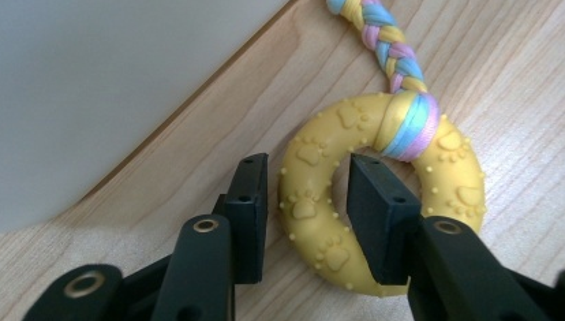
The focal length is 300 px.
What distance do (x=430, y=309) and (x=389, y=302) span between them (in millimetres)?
50

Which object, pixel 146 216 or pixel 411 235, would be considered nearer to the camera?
pixel 411 235

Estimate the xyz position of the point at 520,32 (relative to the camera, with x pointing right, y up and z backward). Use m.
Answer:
(0.100, 0.054, -0.125)

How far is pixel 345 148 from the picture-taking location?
0.09 meters

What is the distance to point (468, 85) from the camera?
122 millimetres

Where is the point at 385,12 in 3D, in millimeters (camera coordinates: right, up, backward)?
(40, 57, -114)

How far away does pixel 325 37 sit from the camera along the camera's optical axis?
0.425 ft

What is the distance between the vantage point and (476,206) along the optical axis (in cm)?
8.1

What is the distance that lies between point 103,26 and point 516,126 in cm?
14.4

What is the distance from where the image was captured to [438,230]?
2.60 inches

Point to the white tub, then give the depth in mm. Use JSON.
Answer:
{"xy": [113, 85], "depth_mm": 81}

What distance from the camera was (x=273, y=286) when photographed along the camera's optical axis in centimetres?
11.2

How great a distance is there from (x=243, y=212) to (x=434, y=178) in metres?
0.06

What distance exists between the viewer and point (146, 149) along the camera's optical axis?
124 millimetres

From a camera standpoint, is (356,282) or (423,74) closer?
(356,282)

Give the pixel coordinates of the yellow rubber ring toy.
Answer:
(318,228)

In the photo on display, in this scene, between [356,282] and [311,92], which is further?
[311,92]

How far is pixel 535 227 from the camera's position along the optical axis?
11.0 cm

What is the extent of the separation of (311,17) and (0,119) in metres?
0.12
